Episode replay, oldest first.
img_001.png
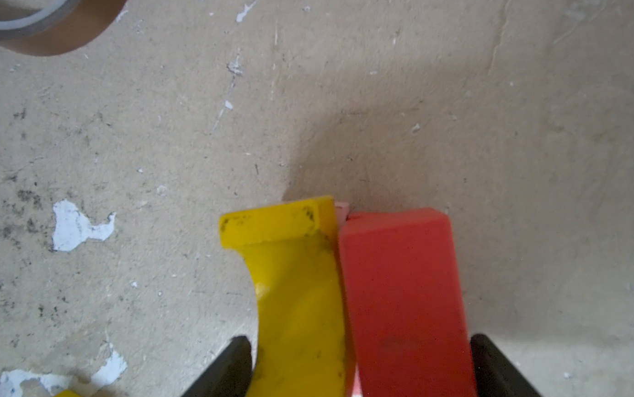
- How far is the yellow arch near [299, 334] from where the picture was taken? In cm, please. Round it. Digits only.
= 9
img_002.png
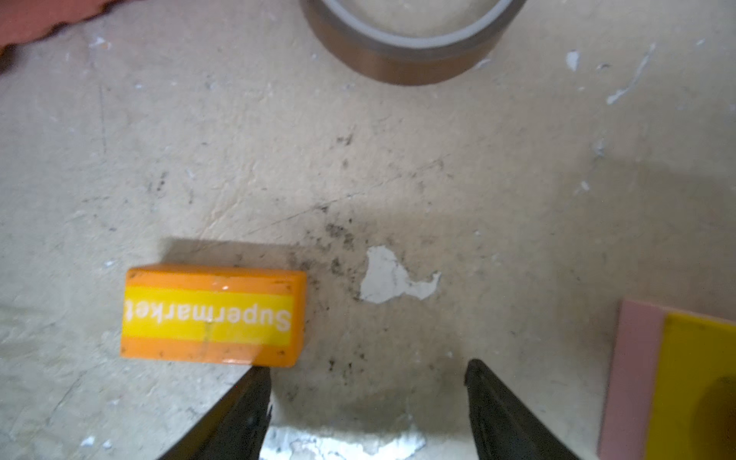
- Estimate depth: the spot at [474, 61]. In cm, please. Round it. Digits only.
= 10
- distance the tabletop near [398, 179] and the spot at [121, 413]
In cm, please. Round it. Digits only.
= 14
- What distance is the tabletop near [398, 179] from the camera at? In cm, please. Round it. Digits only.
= 10
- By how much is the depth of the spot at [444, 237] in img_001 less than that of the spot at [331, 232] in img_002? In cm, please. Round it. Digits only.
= 3
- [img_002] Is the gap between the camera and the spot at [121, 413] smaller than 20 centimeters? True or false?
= True
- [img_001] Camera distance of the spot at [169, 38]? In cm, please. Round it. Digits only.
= 14
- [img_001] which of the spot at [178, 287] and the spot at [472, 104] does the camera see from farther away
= spot at [178, 287]
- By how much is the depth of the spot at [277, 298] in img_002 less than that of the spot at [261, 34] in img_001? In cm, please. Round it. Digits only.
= 4
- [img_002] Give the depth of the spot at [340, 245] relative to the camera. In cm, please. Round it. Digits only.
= 10
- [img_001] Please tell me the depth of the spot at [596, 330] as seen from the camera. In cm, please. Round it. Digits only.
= 11
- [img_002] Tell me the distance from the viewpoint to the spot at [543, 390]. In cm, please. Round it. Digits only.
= 10
